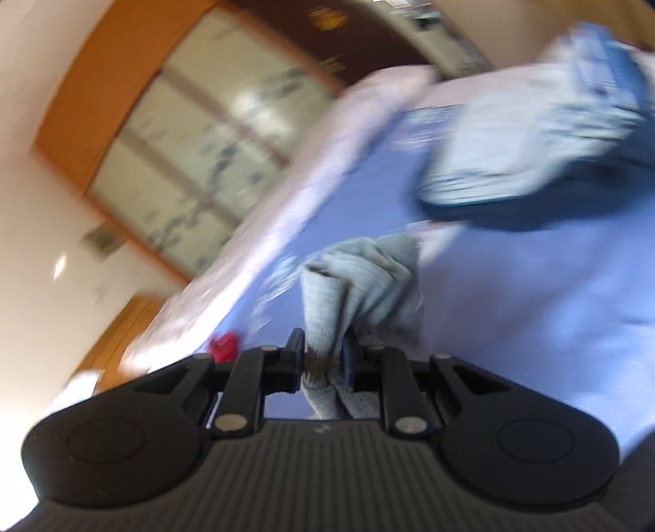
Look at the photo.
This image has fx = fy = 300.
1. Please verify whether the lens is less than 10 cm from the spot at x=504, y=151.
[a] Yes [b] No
b
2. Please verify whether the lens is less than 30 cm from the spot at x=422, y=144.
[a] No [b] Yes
a
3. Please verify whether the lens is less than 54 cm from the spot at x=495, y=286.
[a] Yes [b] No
a
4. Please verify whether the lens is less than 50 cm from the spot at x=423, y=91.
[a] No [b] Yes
a
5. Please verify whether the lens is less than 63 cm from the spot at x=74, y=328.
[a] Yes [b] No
b
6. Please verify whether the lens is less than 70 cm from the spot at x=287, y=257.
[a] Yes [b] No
b
